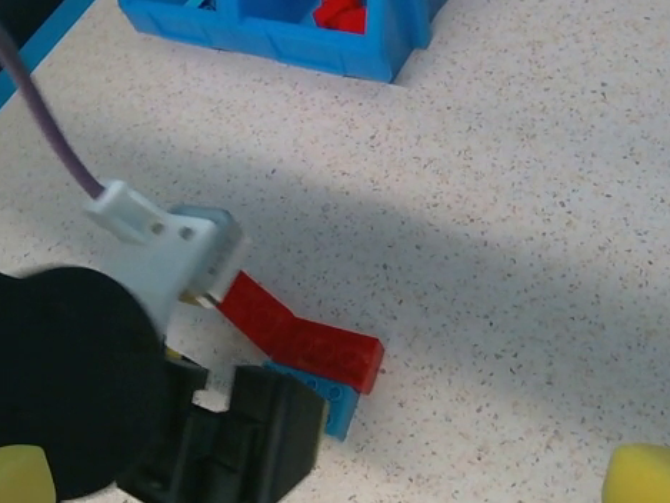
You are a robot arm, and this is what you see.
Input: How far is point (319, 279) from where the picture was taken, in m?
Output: 0.401 metres
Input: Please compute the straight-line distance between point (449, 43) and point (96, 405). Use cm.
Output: 43.1 centimetres
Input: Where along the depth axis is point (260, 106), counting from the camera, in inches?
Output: 20.0 inches
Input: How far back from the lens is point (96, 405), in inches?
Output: 5.3 inches
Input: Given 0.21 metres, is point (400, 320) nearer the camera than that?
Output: nope
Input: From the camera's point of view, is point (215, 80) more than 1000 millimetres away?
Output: nope
